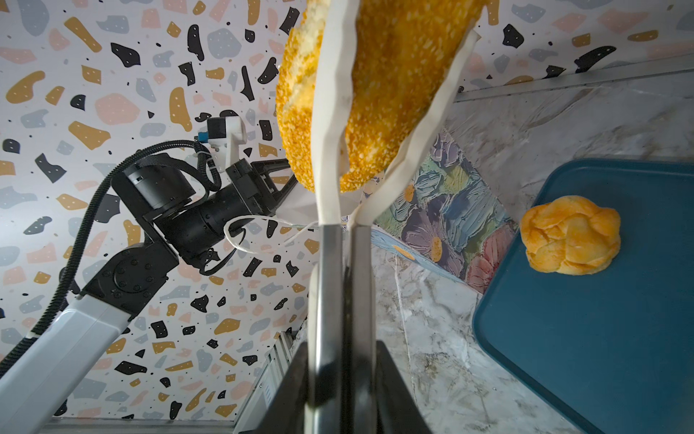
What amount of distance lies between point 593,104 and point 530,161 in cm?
9.9

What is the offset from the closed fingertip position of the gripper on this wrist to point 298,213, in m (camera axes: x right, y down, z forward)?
(-0.063, -0.052, 0.270)

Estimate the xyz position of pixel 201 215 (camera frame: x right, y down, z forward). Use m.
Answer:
(-0.183, 0.000, 0.318)

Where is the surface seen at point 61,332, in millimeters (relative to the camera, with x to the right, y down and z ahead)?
(-282, 110, 244)

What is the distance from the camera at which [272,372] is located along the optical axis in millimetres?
661

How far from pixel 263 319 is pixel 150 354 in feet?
0.85

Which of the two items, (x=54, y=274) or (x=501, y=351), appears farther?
(x=54, y=274)

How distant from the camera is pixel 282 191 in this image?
1.132 ft

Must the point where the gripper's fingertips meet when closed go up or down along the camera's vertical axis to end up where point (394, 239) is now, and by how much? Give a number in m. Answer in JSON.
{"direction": "up", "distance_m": 0.028}

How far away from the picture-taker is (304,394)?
0.07 meters

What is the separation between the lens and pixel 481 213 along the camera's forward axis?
29.7 cm

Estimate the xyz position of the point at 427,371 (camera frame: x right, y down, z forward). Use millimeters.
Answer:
(129, 220, 366)

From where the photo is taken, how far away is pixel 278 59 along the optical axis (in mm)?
543

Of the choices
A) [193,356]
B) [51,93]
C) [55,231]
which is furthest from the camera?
[193,356]

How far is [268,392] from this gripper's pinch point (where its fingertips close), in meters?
0.69

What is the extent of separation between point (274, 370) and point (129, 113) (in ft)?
2.12

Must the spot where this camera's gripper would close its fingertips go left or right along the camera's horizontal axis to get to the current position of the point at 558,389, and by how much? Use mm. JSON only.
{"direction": "right", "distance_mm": 230}

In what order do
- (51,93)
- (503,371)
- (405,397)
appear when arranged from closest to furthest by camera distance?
(405,397) < (503,371) < (51,93)

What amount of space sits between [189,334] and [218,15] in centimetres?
67.0

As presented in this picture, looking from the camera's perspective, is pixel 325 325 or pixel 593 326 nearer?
pixel 325 325

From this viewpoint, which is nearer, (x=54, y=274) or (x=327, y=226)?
(x=327, y=226)

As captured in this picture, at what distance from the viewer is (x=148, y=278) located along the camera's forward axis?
27.8cm

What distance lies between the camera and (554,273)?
29.6cm

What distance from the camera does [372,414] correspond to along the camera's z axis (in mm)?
67

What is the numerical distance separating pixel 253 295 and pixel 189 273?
16.2 cm

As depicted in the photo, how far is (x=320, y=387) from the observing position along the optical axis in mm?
67

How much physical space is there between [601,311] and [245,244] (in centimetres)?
62.5
